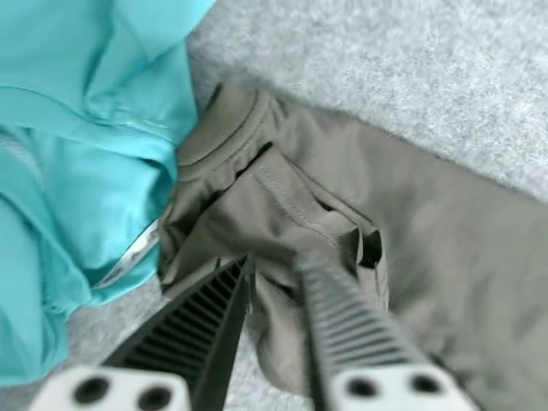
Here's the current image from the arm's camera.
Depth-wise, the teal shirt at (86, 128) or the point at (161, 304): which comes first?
the teal shirt at (86, 128)

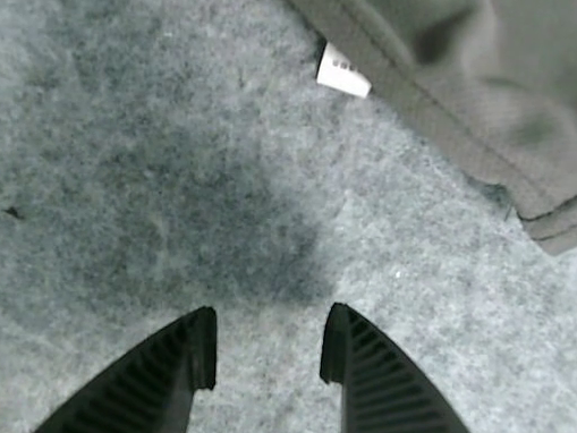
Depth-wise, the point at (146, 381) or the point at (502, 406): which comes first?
the point at (146, 381)

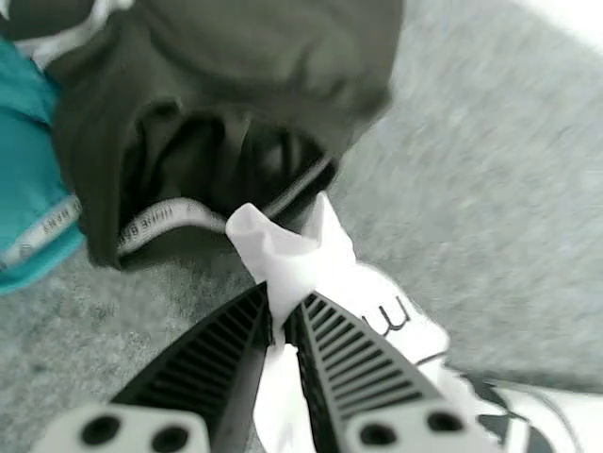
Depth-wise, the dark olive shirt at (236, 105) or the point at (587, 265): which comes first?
the dark olive shirt at (236, 105)

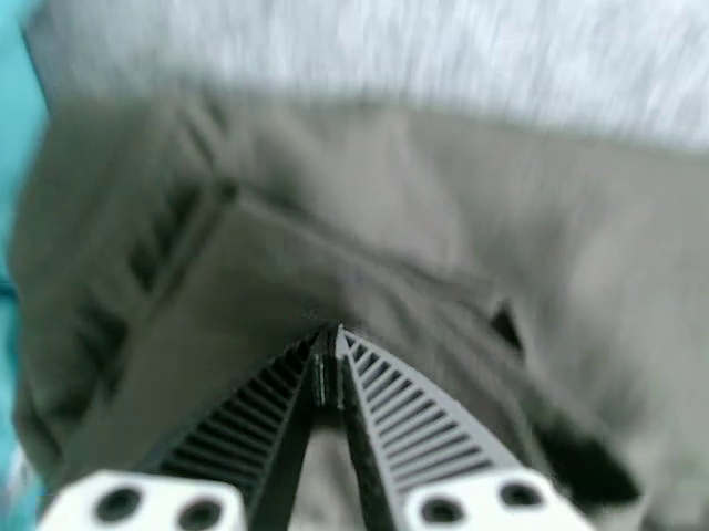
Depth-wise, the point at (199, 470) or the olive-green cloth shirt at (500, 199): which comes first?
the point at (199, 470)

